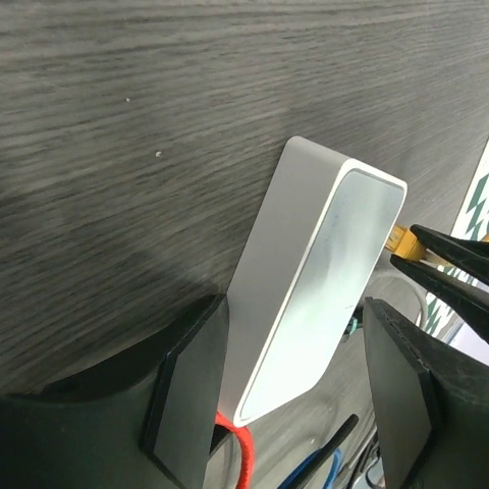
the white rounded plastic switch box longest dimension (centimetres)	10.1
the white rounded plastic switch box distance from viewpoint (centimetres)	13.8
